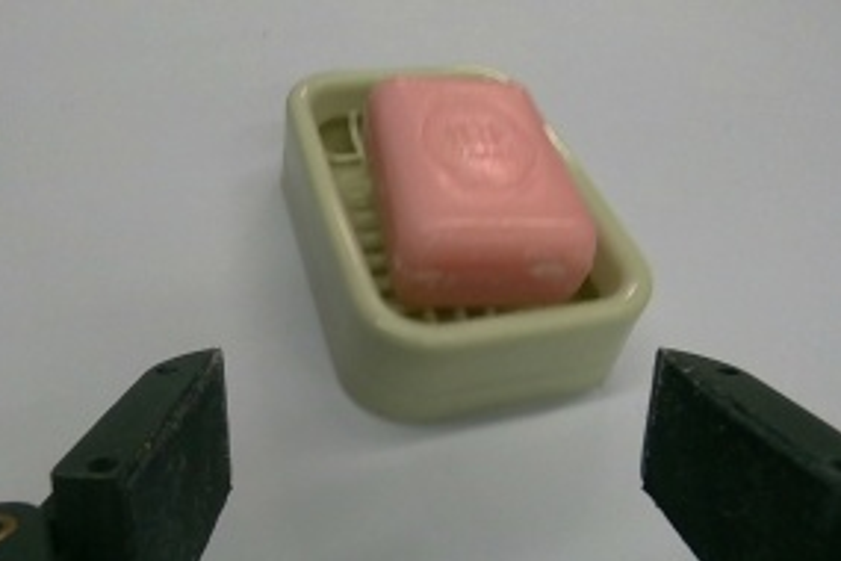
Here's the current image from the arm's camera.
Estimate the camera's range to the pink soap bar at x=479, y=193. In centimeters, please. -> 16.2
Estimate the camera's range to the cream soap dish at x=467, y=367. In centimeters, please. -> 16.1
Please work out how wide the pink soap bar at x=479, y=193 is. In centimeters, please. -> 5.3
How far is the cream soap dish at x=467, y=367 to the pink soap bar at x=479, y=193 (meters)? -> 0.044
